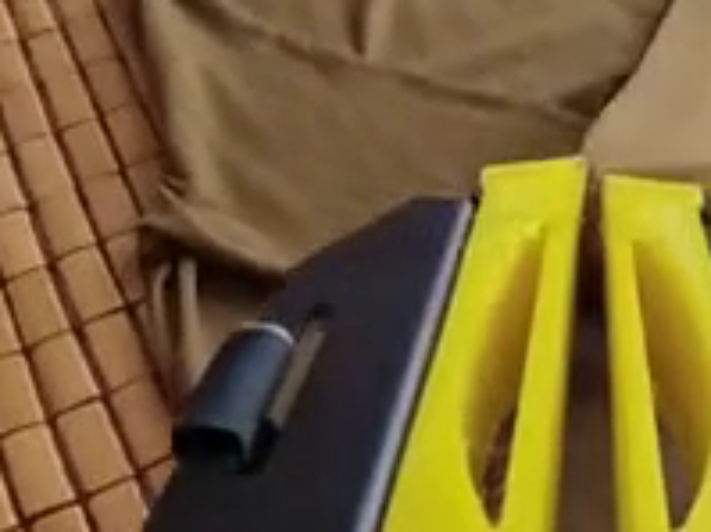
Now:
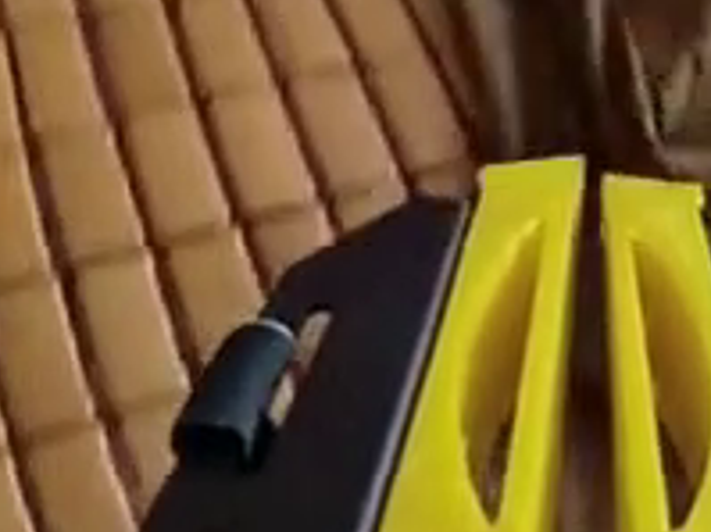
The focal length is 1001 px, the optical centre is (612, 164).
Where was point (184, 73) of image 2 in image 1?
out of view
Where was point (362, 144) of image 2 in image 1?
[112, 451]
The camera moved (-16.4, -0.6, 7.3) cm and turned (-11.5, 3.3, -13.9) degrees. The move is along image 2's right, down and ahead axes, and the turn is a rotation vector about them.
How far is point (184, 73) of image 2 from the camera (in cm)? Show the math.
Match in image 1: out of view, so can't triangulate
Depth by eye ≈ 28.8 cm
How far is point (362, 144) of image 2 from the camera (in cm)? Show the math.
Match in image 1: (112, 451)
Lens distortion: too large to triangulate
Depth by eye ≈ 29.7 cm
